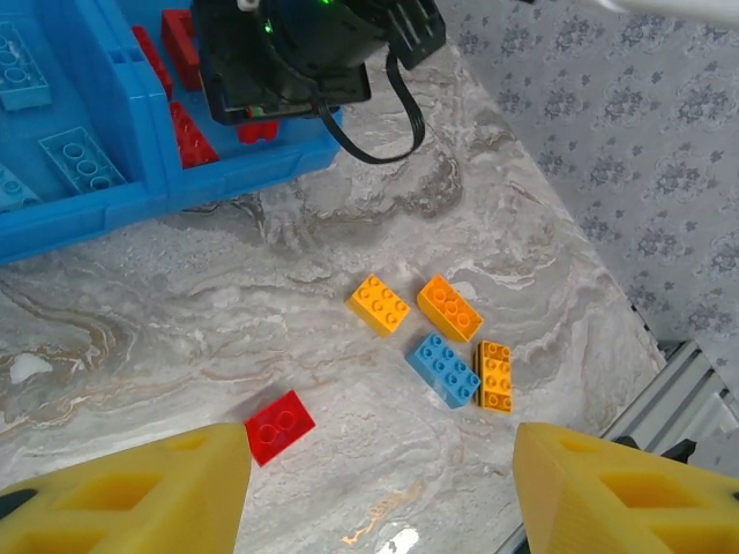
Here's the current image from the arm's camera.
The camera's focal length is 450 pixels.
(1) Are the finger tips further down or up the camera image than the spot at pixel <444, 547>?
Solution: up
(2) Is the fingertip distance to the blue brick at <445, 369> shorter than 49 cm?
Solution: yes
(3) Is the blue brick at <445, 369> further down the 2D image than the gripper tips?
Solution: no
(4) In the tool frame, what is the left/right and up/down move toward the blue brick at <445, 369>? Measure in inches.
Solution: 2.2 in right, 6.7 in down
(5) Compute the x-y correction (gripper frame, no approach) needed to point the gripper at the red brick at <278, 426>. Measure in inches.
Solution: 2.8 in left, 6.2 in down
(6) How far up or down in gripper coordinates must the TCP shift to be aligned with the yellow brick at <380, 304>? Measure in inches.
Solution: 4.6 in down
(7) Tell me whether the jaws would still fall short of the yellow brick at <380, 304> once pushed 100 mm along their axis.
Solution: yes
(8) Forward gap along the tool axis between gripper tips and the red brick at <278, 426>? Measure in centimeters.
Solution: 17.1 cm
